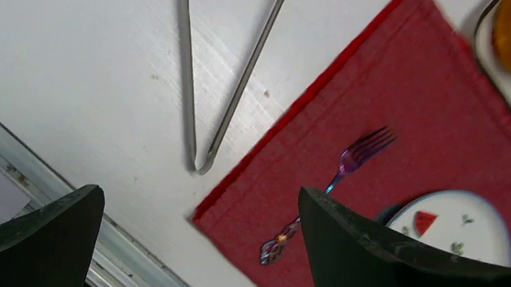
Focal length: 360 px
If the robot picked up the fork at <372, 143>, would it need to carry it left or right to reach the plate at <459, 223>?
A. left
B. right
B. right
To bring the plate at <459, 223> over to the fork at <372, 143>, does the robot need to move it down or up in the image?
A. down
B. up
B. up
